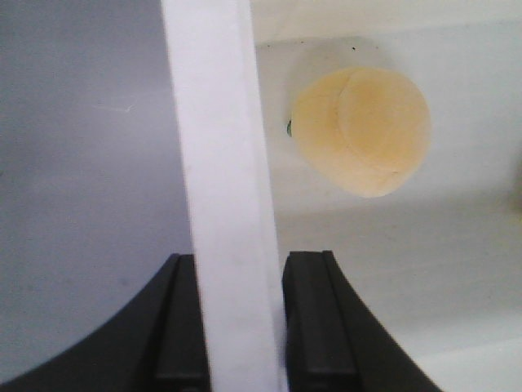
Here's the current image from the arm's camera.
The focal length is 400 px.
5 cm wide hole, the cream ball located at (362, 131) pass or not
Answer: no
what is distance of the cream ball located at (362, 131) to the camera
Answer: 236 mm from the camera.
